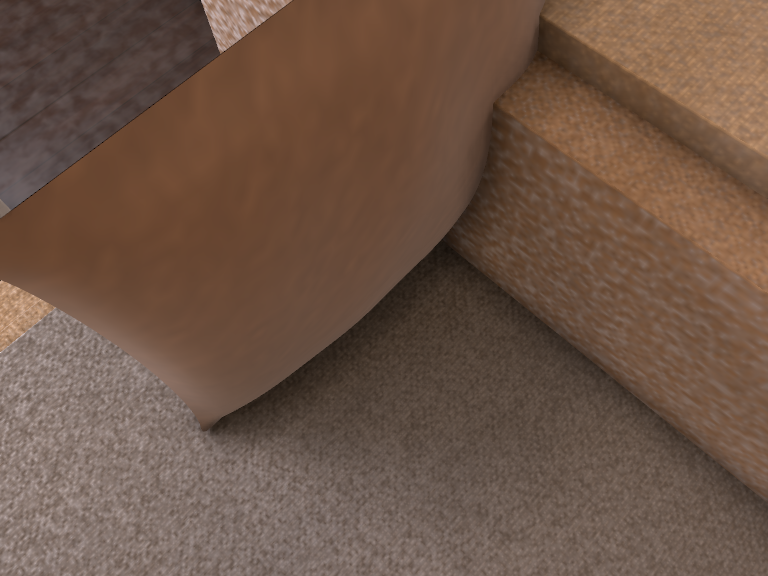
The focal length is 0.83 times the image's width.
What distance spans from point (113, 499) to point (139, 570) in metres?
0.070

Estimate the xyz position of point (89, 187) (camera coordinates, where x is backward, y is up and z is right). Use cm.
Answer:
(-30.1, 4.7, -13.8)

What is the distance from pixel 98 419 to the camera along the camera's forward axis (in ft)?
2.071

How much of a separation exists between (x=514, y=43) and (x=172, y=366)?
31.9 centimetres

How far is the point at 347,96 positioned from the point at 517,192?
0.209 metres

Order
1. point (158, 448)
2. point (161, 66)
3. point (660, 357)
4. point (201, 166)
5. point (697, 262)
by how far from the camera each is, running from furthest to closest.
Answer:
point (161, 66) → point (158, 448) → point (660, 357) → point (697, 262) → point (201, 166)

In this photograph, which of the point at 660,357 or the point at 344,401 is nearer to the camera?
the point at 660,357

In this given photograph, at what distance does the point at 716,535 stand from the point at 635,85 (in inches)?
15.81

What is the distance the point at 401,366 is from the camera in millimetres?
643

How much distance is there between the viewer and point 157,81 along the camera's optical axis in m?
1.542

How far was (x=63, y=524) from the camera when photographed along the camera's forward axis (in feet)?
1.944

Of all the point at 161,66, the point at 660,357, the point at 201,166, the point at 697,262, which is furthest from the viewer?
the point at 161,66

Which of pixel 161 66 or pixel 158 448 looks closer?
pixel 158 448

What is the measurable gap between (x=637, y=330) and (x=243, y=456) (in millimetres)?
375

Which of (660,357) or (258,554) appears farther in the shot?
(258,554)

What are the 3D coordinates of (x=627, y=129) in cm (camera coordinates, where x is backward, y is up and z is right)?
(-44.7, 11.0, 17.0)

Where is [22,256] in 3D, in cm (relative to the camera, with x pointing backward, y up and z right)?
(-29.7, 1.5, -16.7)

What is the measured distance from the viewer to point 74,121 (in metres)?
1.502

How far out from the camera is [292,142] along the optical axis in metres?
0.348

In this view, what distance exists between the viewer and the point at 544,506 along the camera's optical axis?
585 mm

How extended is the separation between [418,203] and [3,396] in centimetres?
48.1

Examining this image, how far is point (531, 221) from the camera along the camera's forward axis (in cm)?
53.6

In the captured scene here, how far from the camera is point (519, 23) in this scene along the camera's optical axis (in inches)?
17.02
